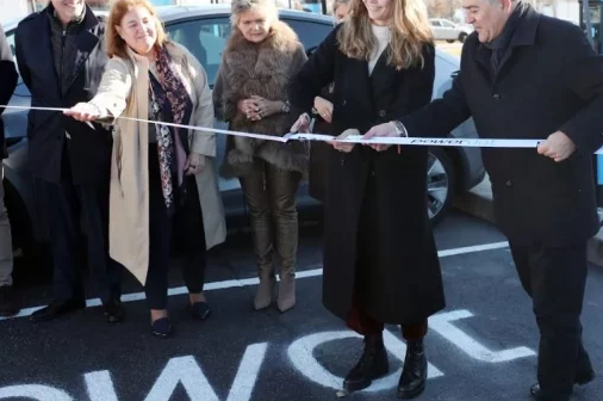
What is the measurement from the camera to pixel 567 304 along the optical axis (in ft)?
9.84

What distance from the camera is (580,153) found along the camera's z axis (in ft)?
9.26

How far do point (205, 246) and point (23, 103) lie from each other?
1.43 m

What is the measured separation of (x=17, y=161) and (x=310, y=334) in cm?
197

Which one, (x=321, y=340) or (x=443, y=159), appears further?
(x=443, y=159)

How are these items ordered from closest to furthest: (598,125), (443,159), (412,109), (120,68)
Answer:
(598,125)
(412,109)
(120,68)
(443,159)

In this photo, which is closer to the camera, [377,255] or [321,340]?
[377,255]

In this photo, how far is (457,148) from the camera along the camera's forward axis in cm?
587

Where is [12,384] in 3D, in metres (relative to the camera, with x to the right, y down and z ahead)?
(-1.31, 0.83, 3.73)

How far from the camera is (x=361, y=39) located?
3.35 m

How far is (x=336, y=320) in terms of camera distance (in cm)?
442

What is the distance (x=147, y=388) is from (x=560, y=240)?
6.28ft

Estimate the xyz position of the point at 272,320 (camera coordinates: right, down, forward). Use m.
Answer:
(-0.16, 0.65, 4.44)

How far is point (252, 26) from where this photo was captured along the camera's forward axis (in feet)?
13.6

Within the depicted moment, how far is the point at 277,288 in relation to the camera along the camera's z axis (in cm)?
492

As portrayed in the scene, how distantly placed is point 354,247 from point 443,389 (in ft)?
2.48

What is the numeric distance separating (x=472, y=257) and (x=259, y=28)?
229 cm

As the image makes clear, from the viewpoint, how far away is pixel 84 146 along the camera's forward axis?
414cm

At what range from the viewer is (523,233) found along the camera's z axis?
3027 millimetres

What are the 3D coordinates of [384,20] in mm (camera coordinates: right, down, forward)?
(340, -736, 3299)

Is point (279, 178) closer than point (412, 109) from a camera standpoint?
No

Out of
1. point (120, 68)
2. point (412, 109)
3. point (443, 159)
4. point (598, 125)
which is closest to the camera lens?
point (598, 125)

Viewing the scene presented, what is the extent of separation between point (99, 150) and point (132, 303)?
3.50ft
